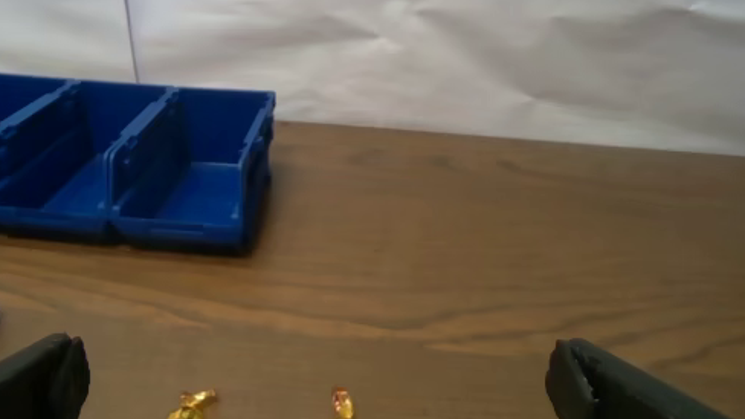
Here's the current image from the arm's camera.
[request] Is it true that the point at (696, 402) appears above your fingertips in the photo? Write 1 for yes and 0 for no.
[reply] 0
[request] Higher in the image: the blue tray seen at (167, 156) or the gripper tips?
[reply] the blue tray seen at (167, 156)
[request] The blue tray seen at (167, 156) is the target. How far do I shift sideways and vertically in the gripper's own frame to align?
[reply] 14.3 centimetres to the left, 11.1 centimetres down
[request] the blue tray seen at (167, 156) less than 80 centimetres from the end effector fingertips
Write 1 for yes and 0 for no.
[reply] 1
